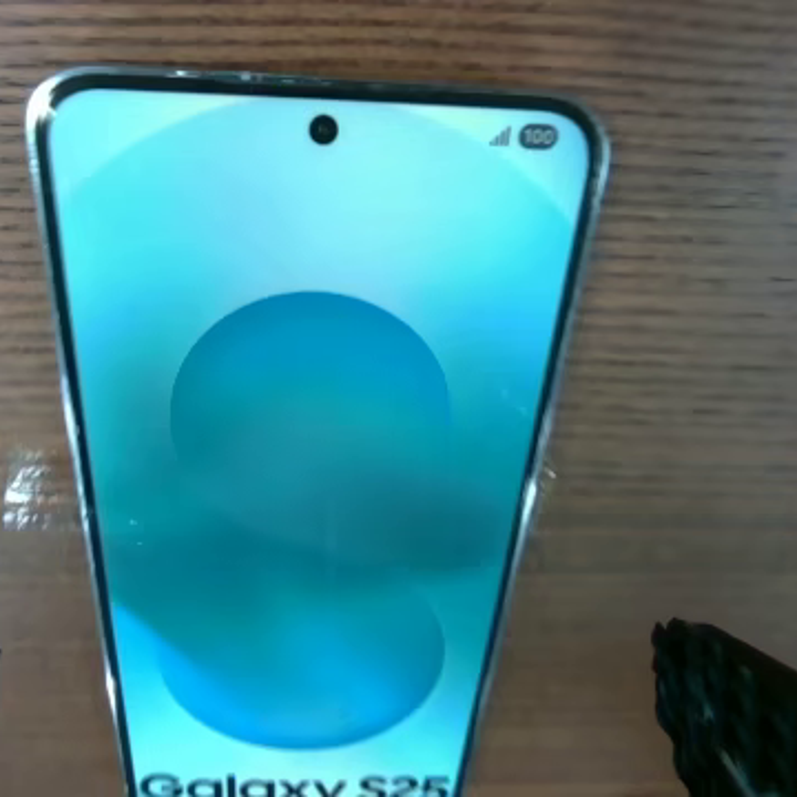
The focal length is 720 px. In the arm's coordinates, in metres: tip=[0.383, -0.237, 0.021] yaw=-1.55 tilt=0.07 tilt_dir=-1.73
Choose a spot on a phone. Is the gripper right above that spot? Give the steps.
Phone: at (317, 233)
Where the gripper would land: (324, 542)
Offset right in the picture ~ -0.002 m
Offset up in the picture ~ 0.050 m
Picture right, in the arm's axes = (cos(yaw), sin(yaw)) = (cos(-1.55), sin(-1.55)) = (0.021, -1.000)
Picture up, in the arm's axes = (-sin(yaw), cos(yaw)) = (1.000, 0.021)
Move = offset right * picture right + offset up * picture up = -0.002 * (0.021, -1.000) + 0.050 * (1.000, 0.021) = (0.050, 0.003) m
Target = tip + move = (0.383, -0.237) + (0.050, 0.003) = (0.433, -0.234) m
Length of the move = sqrt(0.050**2 + 0.003**2) = 0.050 m
Lined up (within 0.02 m)? 0.050 >= 0.02, so no
